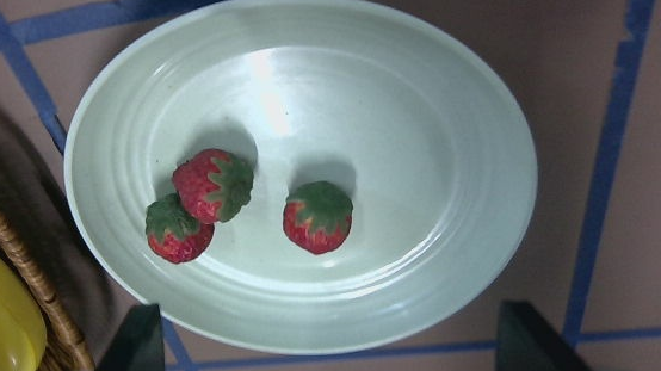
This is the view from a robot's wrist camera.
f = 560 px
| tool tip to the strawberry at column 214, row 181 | 0.09 metres. |
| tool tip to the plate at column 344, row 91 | 0.09 metres. |
